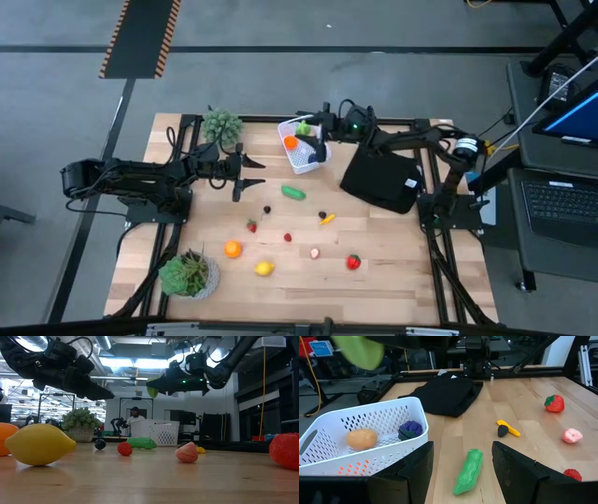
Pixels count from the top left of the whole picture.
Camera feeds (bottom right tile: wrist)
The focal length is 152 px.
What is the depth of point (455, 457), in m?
0.293
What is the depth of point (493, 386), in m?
0.567
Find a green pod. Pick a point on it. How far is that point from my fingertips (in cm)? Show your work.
Where the fingertips would meet: at (464, 447), depth ≈ 11.0 cm
Green pod: at (469, 471), depth ≈ 23.2 cm
Forward = object depth - fingertip depth = 23.2 - 11.0 = 12.2 cm
Right of the fingertips ≈ 2.0 cm
Down from the fingertips ≈ 5.8 cm
Distance = √(forward² + right² + down²) = √(12.2² + 2.0² + 5.8²) = 13.7 cm
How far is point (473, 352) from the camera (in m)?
0.575
